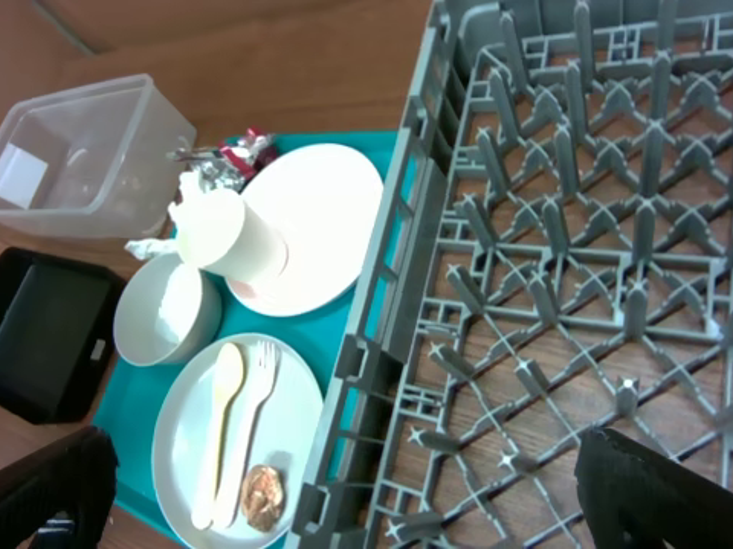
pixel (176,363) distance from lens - 48.2 centimetres
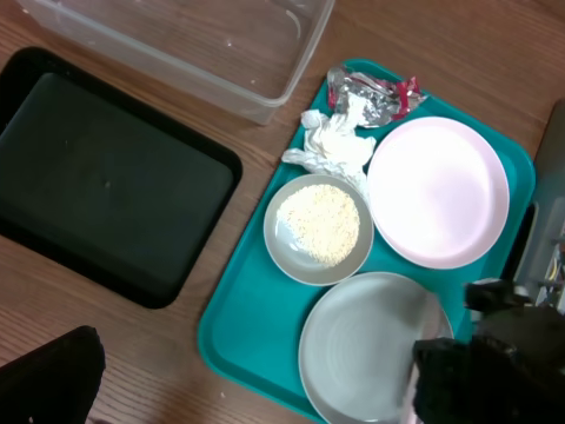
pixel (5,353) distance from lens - 40.1 centimetres
